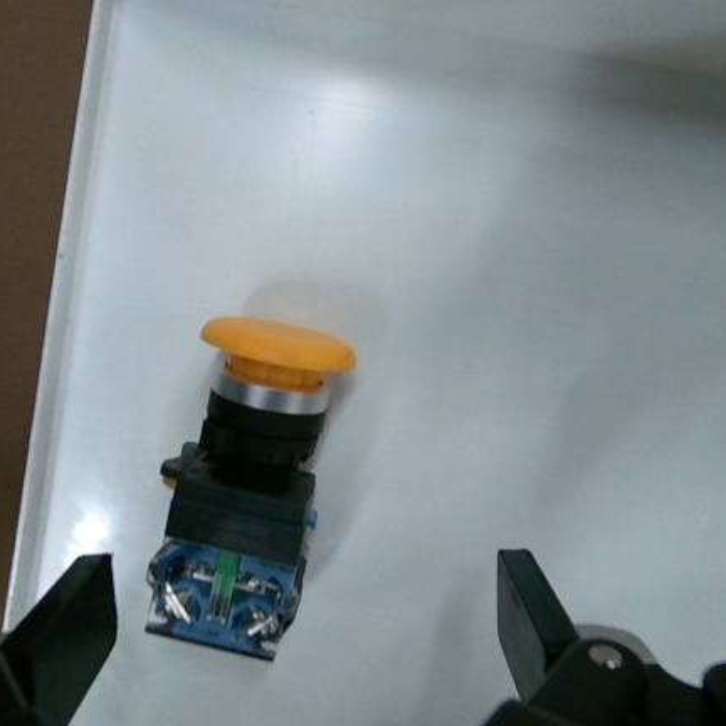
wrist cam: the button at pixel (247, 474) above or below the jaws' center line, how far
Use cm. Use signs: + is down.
-1.9
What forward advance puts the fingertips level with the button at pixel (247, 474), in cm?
1.1
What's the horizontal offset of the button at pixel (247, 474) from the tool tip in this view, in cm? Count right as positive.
-1.6
